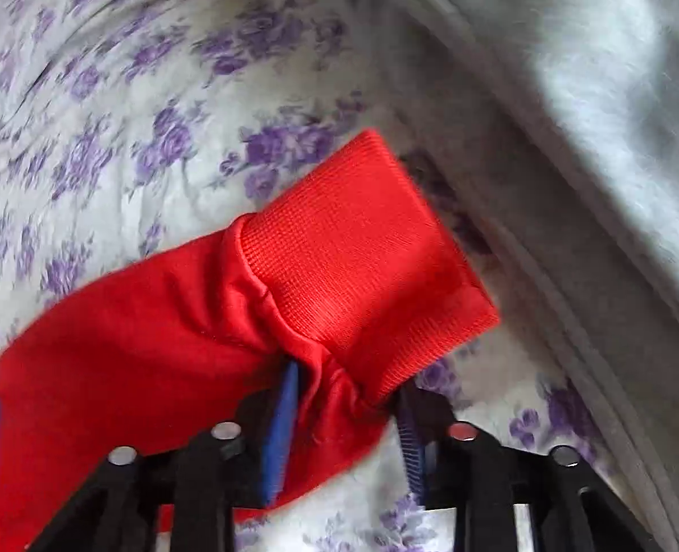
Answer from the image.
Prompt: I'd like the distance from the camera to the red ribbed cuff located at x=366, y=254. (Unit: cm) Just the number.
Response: 11.0

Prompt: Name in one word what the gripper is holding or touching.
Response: Fabric

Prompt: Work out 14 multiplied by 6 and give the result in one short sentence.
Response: 14 multiplied by 6 is 84.

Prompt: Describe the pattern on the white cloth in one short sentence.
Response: It has clusters of purple flowers printed on it.

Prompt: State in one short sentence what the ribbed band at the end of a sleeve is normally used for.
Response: It keeps the end of the sleeve snug around the wrist.

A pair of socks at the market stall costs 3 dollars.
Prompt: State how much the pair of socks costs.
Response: 3 dollars

